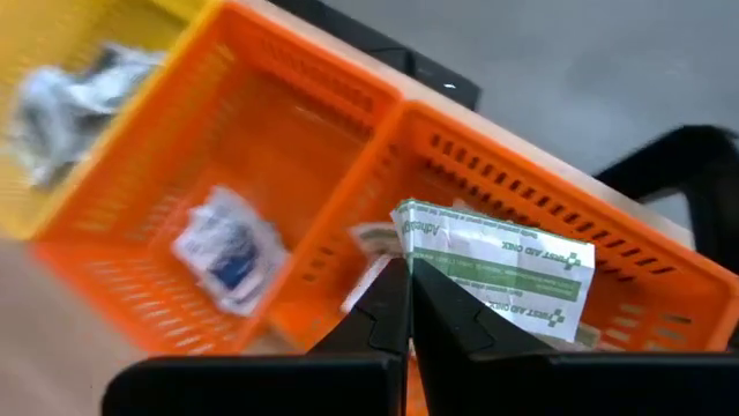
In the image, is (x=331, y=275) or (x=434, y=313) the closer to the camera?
(x=434, y=313)

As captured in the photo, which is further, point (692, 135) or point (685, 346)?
point (692, 135)

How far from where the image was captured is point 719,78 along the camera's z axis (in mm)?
1040

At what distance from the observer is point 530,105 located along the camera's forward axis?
1068 mm

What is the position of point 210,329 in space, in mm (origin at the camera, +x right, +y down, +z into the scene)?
(-84, 62, 188)

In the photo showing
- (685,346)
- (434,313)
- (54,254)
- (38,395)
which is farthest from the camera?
(38,395)

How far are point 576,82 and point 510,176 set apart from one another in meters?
1.099

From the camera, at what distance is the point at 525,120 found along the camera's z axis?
3.473 ft

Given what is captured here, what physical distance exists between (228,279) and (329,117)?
109mm

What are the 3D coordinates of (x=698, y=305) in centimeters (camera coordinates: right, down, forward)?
(12.8, 3.9, 14.7)

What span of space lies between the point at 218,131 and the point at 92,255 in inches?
3.71

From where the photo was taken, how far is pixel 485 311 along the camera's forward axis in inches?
2.81

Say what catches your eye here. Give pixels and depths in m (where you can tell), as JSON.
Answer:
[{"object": "white-and-green packet", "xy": [508, 268]}, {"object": "orange tray", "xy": [300, 173], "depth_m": 0.223}]

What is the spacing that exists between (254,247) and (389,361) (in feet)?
0.579

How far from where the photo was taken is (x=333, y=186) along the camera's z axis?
0.218m

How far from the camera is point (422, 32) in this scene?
1.147 m

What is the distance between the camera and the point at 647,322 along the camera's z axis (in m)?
0.165

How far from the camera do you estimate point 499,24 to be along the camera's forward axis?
112.8 centimetres
